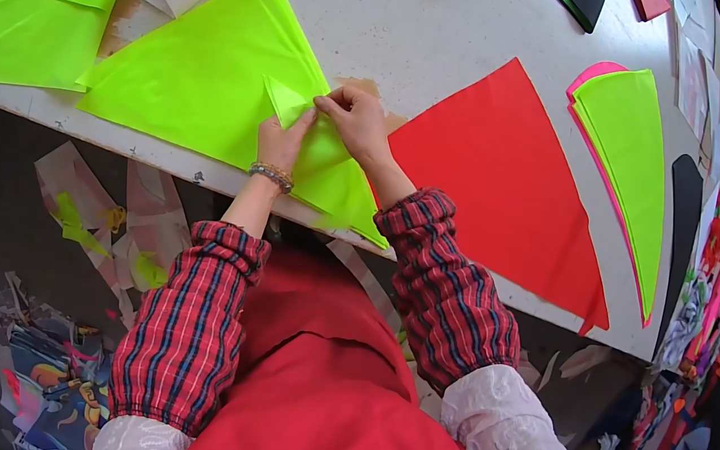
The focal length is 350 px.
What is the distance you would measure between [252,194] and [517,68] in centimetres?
49.1

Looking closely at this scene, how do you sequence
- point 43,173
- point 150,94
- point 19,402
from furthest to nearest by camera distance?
1. point 19,402
2. point 43,173
3. point 150,94

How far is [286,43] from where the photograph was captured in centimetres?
42.5

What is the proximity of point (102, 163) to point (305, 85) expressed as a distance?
3.521 ft

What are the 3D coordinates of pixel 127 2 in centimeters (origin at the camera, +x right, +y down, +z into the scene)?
(-31.6, -33.1, 34.1)

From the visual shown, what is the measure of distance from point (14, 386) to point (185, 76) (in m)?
2.297

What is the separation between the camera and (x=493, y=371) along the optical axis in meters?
0.282

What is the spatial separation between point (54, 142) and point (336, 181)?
1.257m

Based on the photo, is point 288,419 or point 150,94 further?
point 150,94

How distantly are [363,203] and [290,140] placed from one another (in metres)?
0.157

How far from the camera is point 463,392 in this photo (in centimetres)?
28.6

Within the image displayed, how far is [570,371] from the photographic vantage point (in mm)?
2227

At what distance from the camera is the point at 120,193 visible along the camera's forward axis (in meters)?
1.080

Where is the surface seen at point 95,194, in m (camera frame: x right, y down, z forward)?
(-1.004, -0.120, 1.049)

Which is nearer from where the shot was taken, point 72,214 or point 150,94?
point 150,94

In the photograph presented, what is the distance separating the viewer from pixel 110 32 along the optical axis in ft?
1.157

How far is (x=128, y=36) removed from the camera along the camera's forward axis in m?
0.361

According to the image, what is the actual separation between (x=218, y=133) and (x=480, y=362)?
42.6 centimetres

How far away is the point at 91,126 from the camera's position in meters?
0.386

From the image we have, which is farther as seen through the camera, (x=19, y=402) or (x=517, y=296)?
(x=19, y=402)

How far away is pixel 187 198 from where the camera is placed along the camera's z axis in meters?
1.153

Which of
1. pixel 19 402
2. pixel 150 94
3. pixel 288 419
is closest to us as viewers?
pixel 288 419

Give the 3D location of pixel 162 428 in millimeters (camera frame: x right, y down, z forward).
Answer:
(-132, 149, 188)
